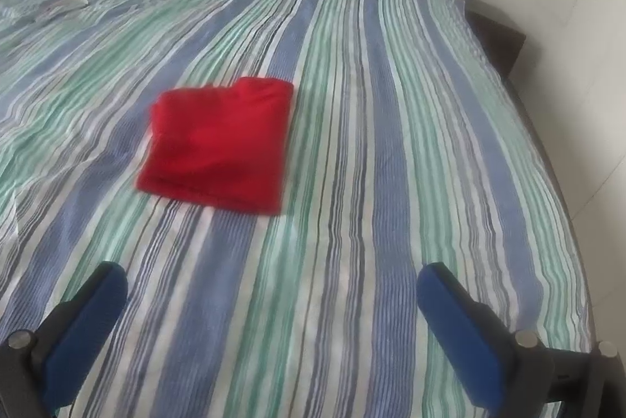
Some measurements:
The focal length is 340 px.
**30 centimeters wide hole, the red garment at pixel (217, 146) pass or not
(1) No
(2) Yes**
2

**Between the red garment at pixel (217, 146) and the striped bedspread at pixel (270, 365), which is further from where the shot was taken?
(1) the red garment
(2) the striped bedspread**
1

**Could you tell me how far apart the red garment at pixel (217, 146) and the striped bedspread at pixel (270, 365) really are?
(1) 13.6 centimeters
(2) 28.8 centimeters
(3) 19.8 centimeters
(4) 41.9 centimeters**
2

